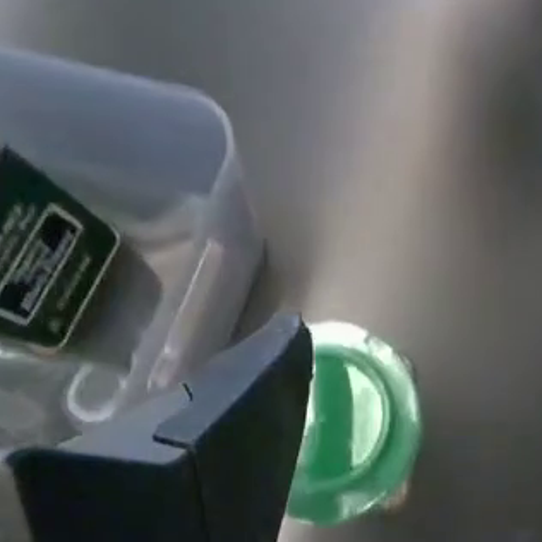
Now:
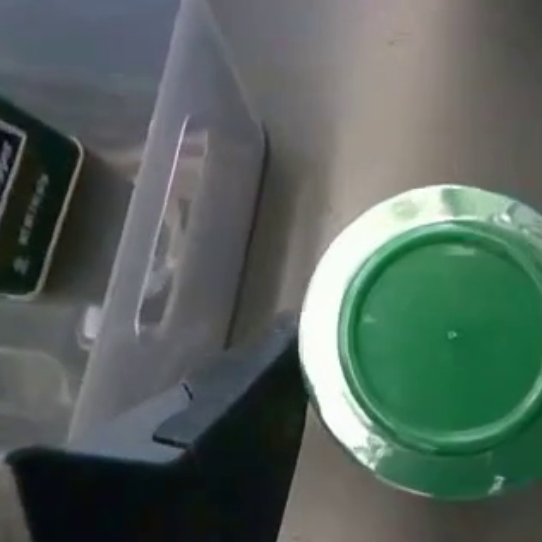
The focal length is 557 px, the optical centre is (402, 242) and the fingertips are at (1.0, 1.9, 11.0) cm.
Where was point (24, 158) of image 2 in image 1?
[78, 244]
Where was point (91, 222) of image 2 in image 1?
[111, 296]
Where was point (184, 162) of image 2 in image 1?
[204, 268]
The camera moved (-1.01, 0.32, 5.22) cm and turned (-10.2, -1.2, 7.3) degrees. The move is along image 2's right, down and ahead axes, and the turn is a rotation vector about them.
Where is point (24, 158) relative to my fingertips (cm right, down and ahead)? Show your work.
Match in image 1: (78, 244)
Lens distortion: small
With the camera's turn undone = (78, 244) rotated by (10.2, 1.2, -7.3) degrees = (87, 185)
Shift in x = 87 - 24 = 63 px
Pixels from centre = 87 - 402 = -315 px
Depth = (focal length * move right - pixels from centre * move ahead) / shift = (557 * (-1.01) - (-315) * 5.22) / 63 = (-562.57 - (-1644.3)) / 63 = 1081.73 / 63 = 17.2 cm
Right of the camera ≈ -11.9 cm
Down from the camera ≈ -2.6 cm
From the fingertips = (right, down, depth) - fingertips = (-11.9, -2.6, 17.2) - (1.0, 1.9, 11.0) = (-12.9, -4.5, 6.2) cm
Between the fingers? no
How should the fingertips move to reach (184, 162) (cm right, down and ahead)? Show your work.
Match in image 1: (204, 268)
Lens distortion: small
With the camera's turn undone = (204, 268) rotated by (10.2, 1.2, -7.3) degrees = (215, 193)
Shift in x = 215 - 184 = 31 px
Pixels from centre = 215 - 402 = -187 px
Depth = (focal length * move right - pixels from centre * move ahead) / shift = (557 * (-1.01) - (-187) * 5.22) / 31 = (-562.57 - (-976.14)) / 31 = 413.57 / 31 = 13.3 cm
Right of the camera = (x - centre x) * depth / focal length = (184 - 402) * 13.3 / 557 = -5.2 cm
Down from the camera = (y - centre y) * depth / focal length = (162 - 242) * 13.3 / 557 = -1.9 cm
From the fingertips = (right, down, depth) - fingertips = (-5.2, -1.9, 13.3) - (1.0, 1.9, 11.0) = (-6.2, -3.8, 2.3) cm
Between the fingers? no
